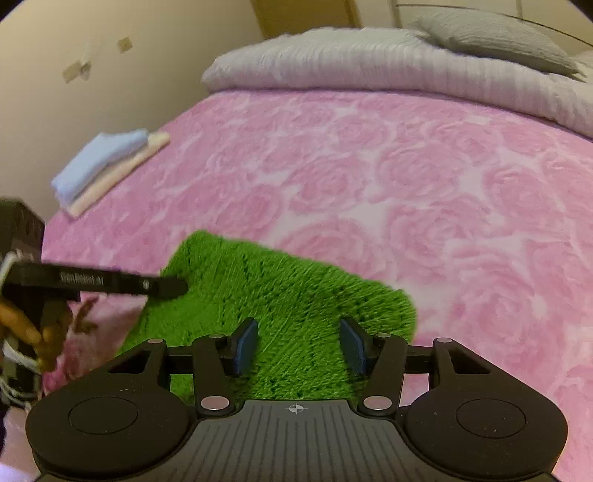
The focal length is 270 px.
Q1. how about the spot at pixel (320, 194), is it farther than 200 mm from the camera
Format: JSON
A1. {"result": true}

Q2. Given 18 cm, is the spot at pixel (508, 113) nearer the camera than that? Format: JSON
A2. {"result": false}

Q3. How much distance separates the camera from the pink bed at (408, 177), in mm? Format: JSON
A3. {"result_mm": 313}

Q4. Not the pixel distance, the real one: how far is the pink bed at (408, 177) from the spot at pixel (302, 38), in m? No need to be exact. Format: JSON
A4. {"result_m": 0.86}

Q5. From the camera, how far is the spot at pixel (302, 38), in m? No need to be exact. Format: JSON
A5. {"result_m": 0.79}

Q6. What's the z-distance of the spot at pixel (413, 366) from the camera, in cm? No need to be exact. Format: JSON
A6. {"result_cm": 8}

